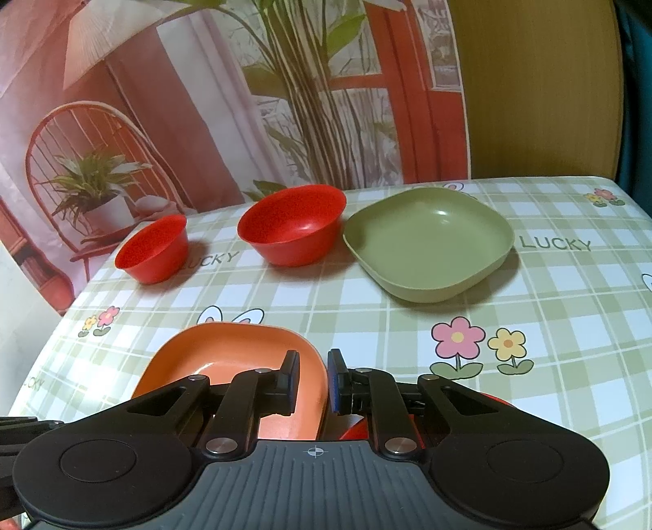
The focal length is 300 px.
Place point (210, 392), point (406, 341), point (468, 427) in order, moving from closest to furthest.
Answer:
point (468, 427) → point (210, 392) → point (406, 341)

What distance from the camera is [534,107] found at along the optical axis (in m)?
0.311

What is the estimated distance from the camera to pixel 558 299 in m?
0.203

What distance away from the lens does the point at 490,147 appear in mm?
381

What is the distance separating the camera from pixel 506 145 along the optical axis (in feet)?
1.217

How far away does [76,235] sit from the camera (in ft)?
2.042

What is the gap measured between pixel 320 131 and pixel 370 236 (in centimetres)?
22.0

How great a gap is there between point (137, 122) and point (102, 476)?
0.563 metres

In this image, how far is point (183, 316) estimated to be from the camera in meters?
0.317

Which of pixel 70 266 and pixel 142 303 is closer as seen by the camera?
pixel 142 303

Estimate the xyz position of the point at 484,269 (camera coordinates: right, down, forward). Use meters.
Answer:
(0.138, -0.012, 0.218)

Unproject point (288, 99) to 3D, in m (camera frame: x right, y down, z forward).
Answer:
(-0.036, -0.273, 0.390)

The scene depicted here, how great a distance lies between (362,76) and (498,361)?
383 millimetres

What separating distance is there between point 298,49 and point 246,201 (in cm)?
30.0

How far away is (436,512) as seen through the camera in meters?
0.037

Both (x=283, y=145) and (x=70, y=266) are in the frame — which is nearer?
(x=283, y=145)

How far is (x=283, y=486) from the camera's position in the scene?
46 mm

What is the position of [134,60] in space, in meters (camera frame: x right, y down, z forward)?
(-0.282, -0.356, 0.323)

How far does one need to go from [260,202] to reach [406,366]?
9.85 inches

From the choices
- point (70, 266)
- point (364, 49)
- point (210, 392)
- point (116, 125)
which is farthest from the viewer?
point (70, 266)

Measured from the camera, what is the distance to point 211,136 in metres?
0.449

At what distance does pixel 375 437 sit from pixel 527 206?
0.377 meters
